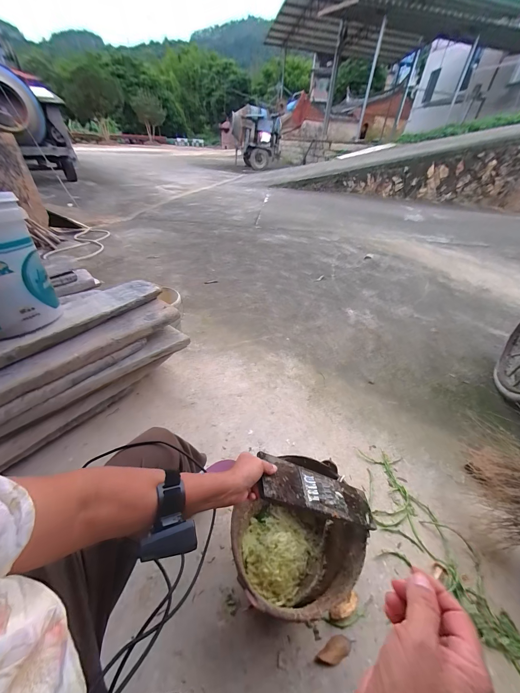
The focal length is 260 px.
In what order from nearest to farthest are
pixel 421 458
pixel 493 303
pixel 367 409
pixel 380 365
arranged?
1. pixel 421 458
2. pixel 367 409
3. pixel 380 365
4. pixel 493 303

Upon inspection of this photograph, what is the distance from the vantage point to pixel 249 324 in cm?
163.3

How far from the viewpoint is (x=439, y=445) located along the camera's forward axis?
1.065 m

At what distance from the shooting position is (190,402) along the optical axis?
1124 millimetres

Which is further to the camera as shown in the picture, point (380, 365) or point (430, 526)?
point (380, 365)

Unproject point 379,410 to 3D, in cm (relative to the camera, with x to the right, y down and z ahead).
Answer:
(54.3, 28.9, 117.2)

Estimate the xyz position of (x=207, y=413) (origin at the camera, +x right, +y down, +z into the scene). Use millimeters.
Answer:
(-222, 283, 1091)

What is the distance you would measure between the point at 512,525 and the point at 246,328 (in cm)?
133.0

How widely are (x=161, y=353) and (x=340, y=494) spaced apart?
0.797 meters

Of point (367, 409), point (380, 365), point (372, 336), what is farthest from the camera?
point (372, 336)

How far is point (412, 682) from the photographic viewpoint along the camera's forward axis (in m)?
0.166

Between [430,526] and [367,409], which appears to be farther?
[367,409]

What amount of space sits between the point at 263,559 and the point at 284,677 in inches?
8.69

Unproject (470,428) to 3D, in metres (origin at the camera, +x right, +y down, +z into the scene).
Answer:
(0.915, 0.357, 1.124)

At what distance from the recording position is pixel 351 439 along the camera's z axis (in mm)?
1052

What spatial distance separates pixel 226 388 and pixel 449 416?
40.58 inches

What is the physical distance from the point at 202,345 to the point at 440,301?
1860 millimetres

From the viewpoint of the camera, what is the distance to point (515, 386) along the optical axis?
131.7 cm

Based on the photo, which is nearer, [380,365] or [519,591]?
[519,591]

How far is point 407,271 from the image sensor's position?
2414 mm

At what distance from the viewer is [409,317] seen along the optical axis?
6.029 feet

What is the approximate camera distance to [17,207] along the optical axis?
0.657 meters

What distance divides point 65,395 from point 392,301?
82.46 inches
